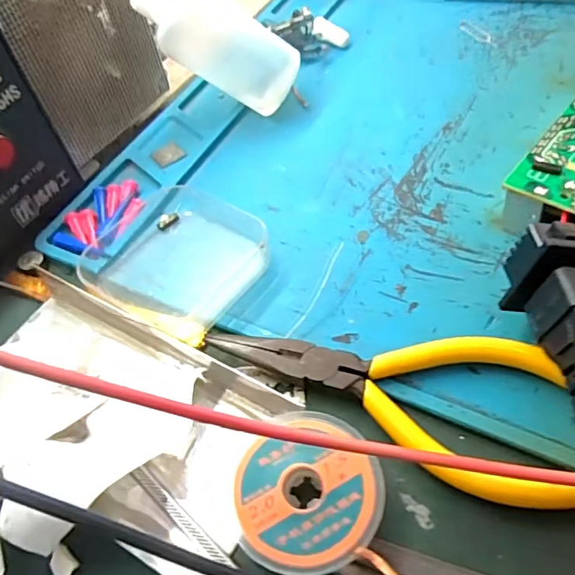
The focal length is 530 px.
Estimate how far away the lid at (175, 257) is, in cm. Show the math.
Opposite edges: (87, 251), (225, 313)
Real span ≈ 6.4 cm
Apparent span = √((225 − 87)² + (313 − 251)²) = 151 px
Depth = focal length × real span ÷ apparent span = 530 × 6.4 ÷ 151 = 22.5 cm
